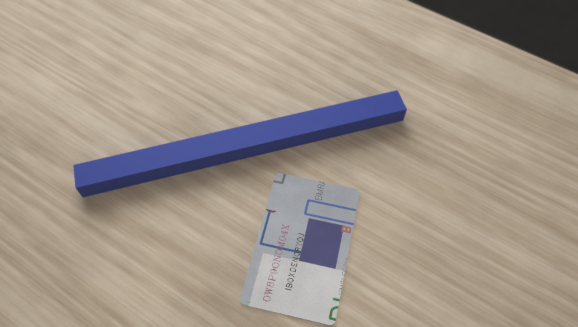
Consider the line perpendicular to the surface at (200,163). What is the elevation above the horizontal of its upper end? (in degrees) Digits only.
0
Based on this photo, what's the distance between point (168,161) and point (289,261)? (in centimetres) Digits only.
9.6
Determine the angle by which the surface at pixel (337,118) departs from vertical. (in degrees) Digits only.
90
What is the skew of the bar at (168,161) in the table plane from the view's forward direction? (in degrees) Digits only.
74
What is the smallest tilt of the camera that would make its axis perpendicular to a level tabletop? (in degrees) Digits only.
30
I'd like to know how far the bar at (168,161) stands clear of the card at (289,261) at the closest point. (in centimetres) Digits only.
1.7
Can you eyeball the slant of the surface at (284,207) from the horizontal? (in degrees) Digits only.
0
